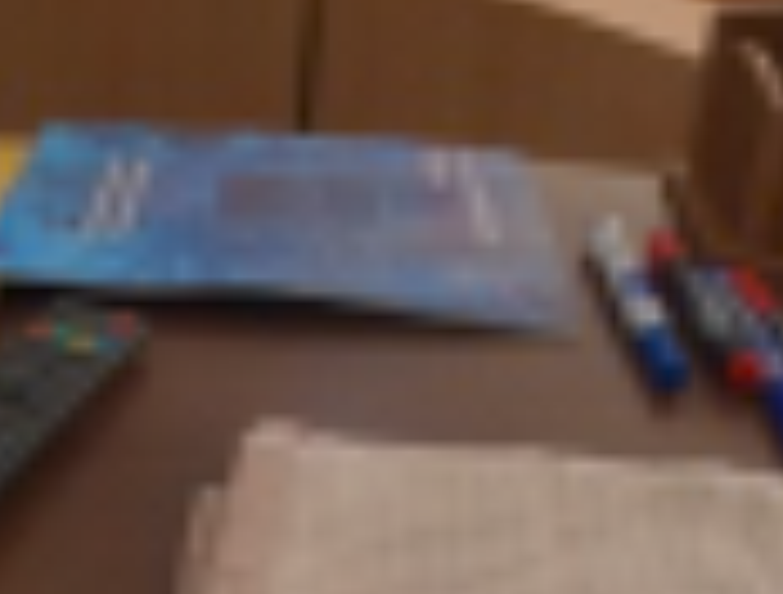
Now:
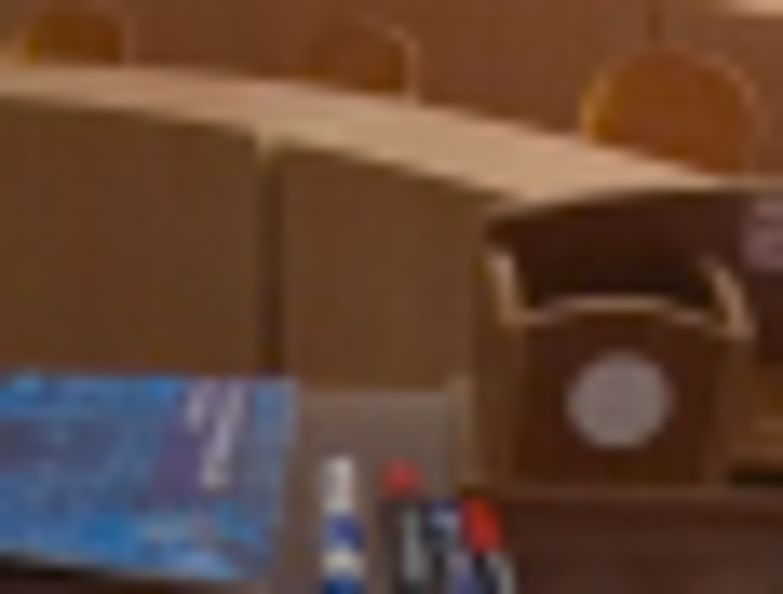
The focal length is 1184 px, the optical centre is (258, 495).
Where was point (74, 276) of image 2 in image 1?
[92, 81]
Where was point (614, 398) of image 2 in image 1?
out of view
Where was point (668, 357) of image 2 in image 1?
out of view
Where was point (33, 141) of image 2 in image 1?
out of view
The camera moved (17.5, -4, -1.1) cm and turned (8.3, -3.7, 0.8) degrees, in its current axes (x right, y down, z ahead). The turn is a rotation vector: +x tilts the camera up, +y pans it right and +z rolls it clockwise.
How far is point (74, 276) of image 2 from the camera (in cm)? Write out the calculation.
In image 1: (92, 81)
Lens distortion: too large to triangulate
Depth: about 224.4 cm
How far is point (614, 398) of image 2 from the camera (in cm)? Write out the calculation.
In image 1: out of view, so can't triangulate
Depth: about 55.8 cm
